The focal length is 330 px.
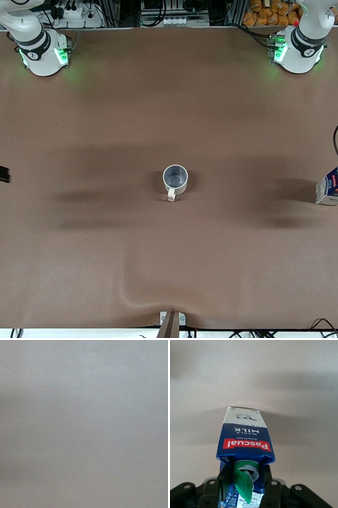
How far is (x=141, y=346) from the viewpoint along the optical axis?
1.571ft

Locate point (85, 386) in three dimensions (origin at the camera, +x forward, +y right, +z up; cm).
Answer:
(47.8, 0.1, 5.2)

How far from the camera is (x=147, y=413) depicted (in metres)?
0.493

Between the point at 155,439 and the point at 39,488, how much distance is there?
0.184m

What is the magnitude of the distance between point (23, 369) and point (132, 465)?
0.212m

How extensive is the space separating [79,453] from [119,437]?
2.44 inches

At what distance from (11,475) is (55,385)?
0.149 m

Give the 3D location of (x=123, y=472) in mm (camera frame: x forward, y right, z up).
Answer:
(502, 57, -73)

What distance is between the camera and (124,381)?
48.3 cm

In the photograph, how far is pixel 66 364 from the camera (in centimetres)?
47.0

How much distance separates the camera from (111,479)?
0.502m

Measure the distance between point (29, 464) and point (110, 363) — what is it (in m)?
0.184

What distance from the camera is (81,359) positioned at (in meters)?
0.471

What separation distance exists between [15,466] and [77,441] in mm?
99

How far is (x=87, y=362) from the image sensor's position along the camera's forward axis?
0.473 metres

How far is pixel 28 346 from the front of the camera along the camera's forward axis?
46.0cm

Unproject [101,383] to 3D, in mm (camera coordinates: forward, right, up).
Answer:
(480, 22, 55)

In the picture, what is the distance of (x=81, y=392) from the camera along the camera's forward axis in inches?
18.83
